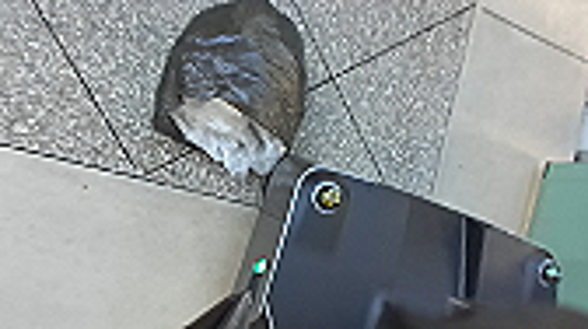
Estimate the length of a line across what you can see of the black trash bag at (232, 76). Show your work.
True size ≈ 29.1 cm
Edge pixels: (177, 46), (300, 114)
Size in pixels = sqrt((300 - 177)^2 + (114 - 46)^2) = 141 px
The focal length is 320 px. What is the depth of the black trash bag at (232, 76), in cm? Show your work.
Depth = focal length * true size / size in pixels = 320 * 29.1 / 141 = 66.0 cm
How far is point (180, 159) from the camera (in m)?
0.80
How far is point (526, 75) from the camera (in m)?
1.18
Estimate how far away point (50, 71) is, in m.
0.73
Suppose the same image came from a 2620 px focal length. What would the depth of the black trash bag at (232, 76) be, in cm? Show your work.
Depth = focal length * true size / size in pixels = 2620 * 29.1 / 141 = 540.7 cm
